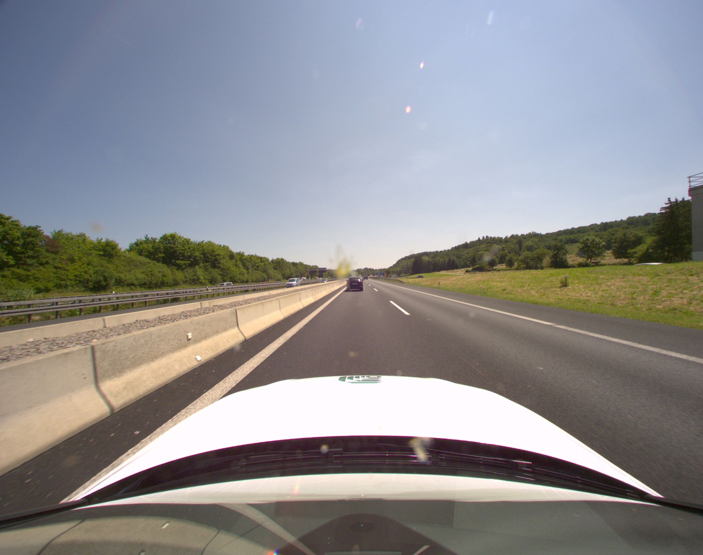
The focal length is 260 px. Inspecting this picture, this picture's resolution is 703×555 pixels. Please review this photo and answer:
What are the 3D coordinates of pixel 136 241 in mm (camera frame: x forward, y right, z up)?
(67514, -56465, 8864)

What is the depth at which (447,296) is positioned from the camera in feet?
63.1

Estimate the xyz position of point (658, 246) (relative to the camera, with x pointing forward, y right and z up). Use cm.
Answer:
(5334, 6119, 593)

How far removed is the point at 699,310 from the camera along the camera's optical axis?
387 inches

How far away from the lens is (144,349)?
374 centimetres

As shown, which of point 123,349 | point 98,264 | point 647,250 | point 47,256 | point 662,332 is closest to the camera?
point 123,349

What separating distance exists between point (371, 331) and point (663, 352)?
229 inches

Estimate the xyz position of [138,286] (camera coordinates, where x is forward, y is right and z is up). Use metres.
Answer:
(50.42, -41.82, -1.89)

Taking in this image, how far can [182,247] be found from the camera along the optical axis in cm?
6737

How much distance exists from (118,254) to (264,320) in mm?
62630

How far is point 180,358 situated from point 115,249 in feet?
213

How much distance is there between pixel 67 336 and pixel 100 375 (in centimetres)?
278

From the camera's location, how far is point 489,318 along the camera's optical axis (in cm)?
913

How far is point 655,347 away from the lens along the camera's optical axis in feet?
17.3

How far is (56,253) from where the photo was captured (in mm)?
42142

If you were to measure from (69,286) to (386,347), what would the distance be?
185ft

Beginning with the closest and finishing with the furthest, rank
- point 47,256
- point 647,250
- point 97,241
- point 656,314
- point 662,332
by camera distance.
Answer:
point 662,332
point 656,314
point 47,256
point 97,241
point 647,250

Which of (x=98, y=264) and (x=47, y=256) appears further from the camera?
(x=98, y=264)

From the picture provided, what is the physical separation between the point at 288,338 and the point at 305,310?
582 centimetres

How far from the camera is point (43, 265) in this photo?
1549 inches

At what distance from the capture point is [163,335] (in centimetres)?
411

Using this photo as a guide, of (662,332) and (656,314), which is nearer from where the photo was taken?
(662,332)

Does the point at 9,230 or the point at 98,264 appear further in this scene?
the point at 98,264
